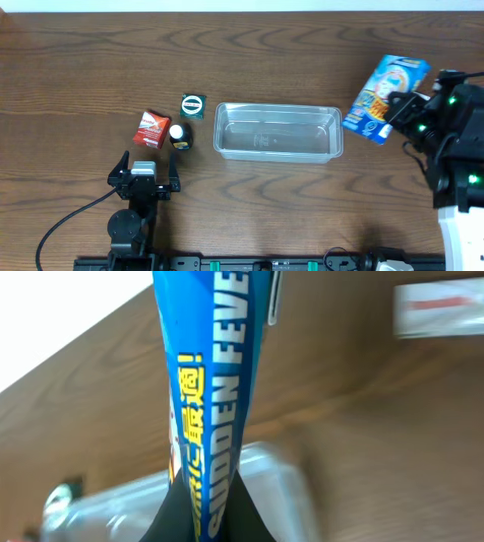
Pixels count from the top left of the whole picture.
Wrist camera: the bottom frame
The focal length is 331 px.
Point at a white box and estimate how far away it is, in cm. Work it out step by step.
Pixel: (466, 300)
Edge pixels: (463, 279), (466, 335)
Apparent span = √((466 − 463)² + (335 − 279)²) = 56 px
Actual span ≈ 5.2 cm
Distance = focal length × actual span ÷ apparent span = 331 × 5.2 ÷ 56 = 30.7 cm
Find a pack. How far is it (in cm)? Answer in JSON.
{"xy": [212, 363], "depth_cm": 6.1}
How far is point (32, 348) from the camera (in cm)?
67.7
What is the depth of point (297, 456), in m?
0.366
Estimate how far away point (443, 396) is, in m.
0.310
